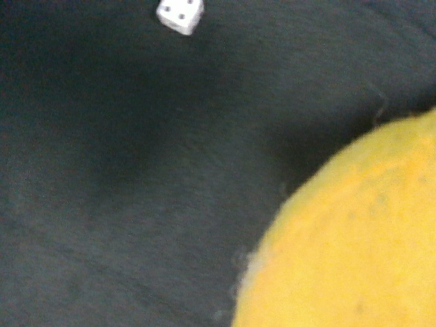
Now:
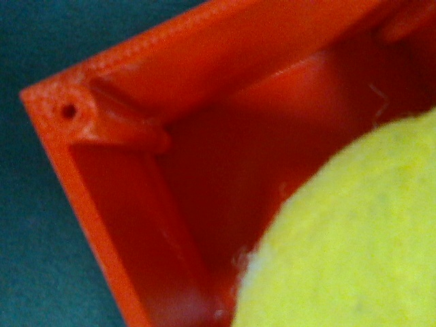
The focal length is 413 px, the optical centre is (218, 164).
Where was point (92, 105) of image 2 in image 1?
out of view
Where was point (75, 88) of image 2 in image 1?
out of view
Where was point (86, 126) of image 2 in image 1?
out of view
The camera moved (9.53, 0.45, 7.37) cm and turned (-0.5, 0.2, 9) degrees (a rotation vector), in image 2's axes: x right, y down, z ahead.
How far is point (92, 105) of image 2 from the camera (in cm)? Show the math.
Match in image 1: out of view, so can't triangulate
Depth by eye ≈ 6.2 cm
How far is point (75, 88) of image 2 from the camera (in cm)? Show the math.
Match in image 1: out of view, so can't triangulate
Depth by eye ≈ 6.2 cm
